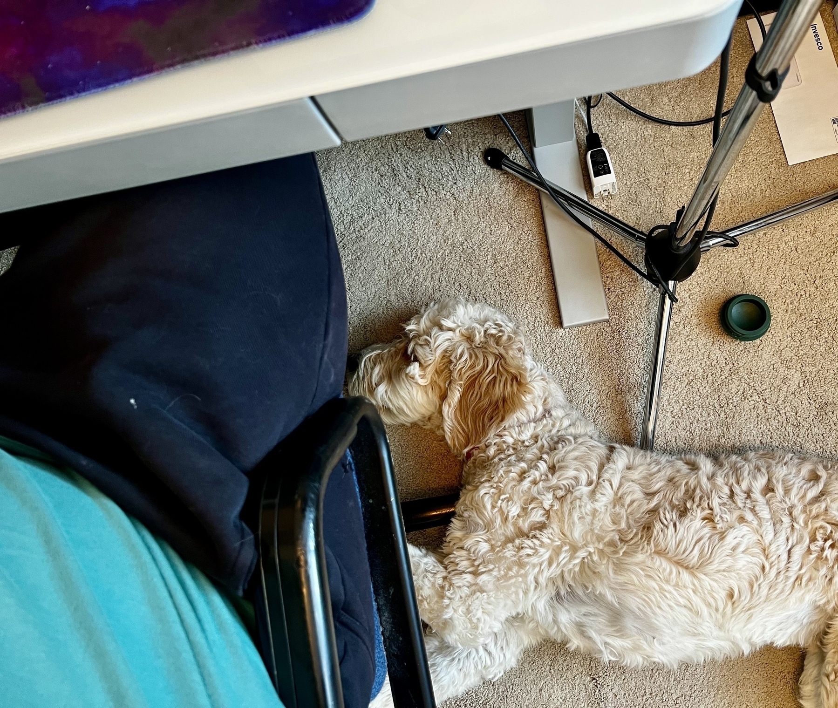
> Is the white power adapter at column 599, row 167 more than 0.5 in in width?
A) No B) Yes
B
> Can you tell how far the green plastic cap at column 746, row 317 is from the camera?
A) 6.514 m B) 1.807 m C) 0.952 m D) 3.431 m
C
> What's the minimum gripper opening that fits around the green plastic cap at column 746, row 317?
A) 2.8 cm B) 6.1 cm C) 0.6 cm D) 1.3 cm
B
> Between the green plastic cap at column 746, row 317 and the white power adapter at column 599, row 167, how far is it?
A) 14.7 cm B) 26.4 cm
B
